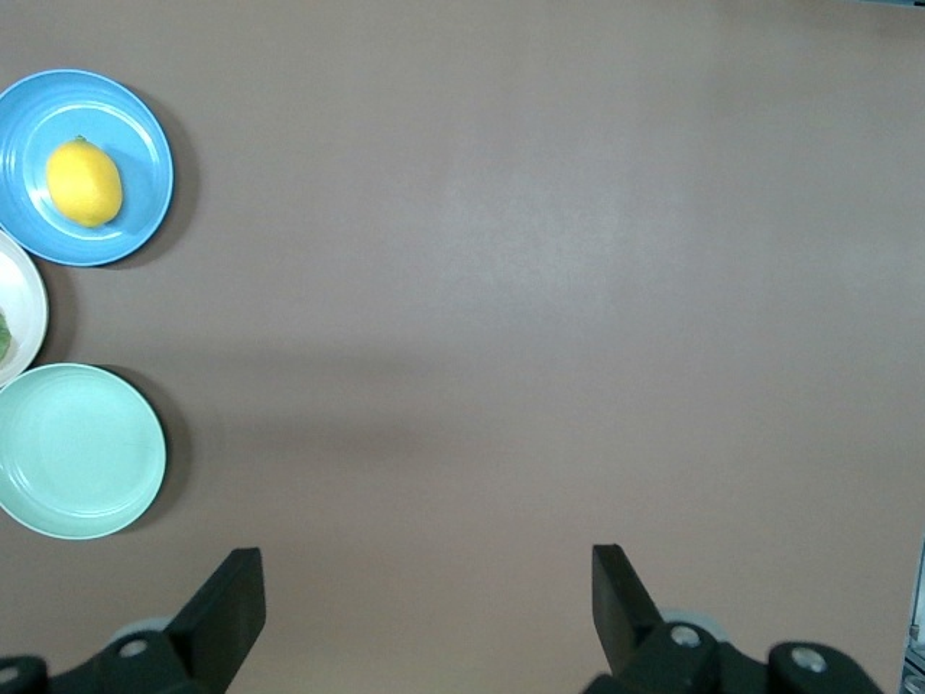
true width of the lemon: 0.067m.
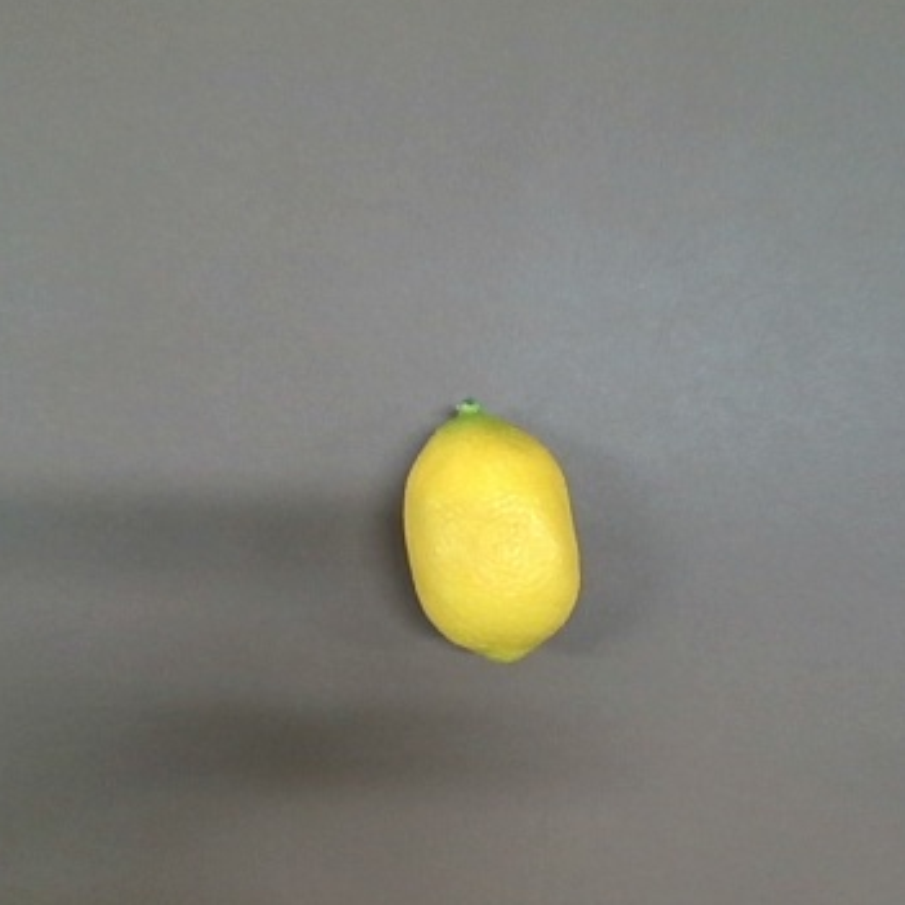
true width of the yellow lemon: 0.059m.
